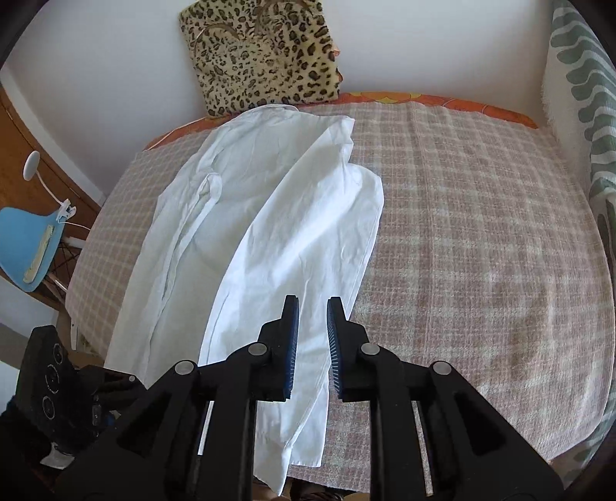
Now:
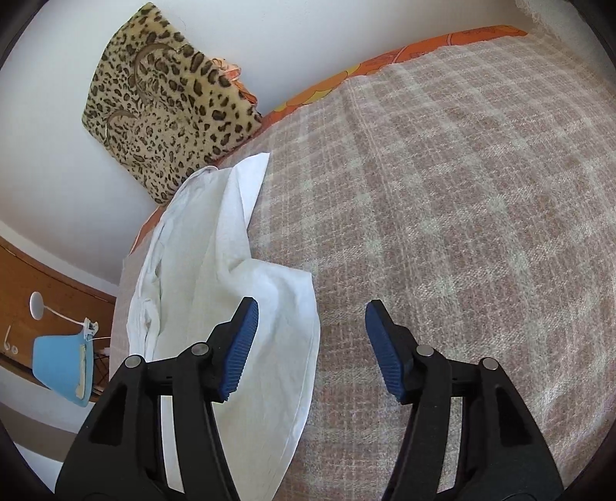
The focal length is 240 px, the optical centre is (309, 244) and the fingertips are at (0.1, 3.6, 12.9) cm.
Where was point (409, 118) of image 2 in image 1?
[443, 141]
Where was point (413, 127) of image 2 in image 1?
[444, 147]
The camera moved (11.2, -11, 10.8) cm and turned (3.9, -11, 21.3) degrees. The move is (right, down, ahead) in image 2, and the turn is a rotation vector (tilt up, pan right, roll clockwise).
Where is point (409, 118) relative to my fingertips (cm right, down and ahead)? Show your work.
In image 1: (443, 141)
Lens distortion: too large to triangulate
Depth: about 17.2 cm
Right of the camera: about 8.6 cm
Down from the camera: about -10.7 cm
Offset = (right, down, depth) - fingertips = (8.6, -10.7, 17.2) - (0.1, 3.6, 12.9) = (8.5, -14.3, 4.3) cm
Between the fingers? no
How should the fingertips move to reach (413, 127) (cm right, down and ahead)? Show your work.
In image 1: (444, 147)
Lens distortion: too large to triangulate
Depth: about 16.8 cm
Right of the camera: about 8.7 cm
Down from the camera: about -9.7 cm
Offset = (right, down, depth) - fingertips = (8.7, -9.7, 16.8) - (0.1, 3.6, 12.9) = (8.6, -13.3, 3.9) cm
Between the fingers? no
